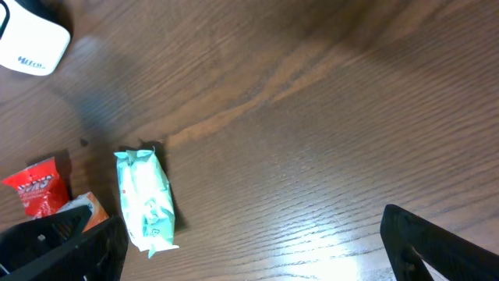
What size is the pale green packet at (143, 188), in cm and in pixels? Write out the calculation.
Physical size ≈ 12.3 cm
Opposite edges: (137, 151), (154, 252)
Size in the image = √((154 − 137)² + (252 − 151)²) = 102 px
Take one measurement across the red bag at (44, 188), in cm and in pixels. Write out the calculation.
Physical size ≈ 6.7 cm
Opposite edges: (21, 199), (63, 180)
Size in the image = √((63 − 21)² + (199 − 180)²) = 46 px
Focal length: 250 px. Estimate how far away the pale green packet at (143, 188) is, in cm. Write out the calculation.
Distance from the camera = focal length × physical size ÷ size in the image = 250 × 12.3 ÷ 102 = 30.1 cm
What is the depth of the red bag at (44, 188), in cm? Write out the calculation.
Distance from the camera = focal length × physical size ÷ size in the image = 250 × 6.7 ÷ 46 = 36.4 cm
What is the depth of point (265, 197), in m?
0.27
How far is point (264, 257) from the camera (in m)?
0.27
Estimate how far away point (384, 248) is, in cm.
8.7
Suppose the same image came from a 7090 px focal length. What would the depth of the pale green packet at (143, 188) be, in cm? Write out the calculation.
Distance from the camera = focal length × physical size ÷ size in the image = 7090 × 12.3 ÷ 102 = 855.0 cm
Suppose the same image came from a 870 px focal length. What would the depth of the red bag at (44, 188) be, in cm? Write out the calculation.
Distance from the camera = focal length × physical size ÷ size in the image = 870 × 6.7 ÷ 46 = 126.7 cm
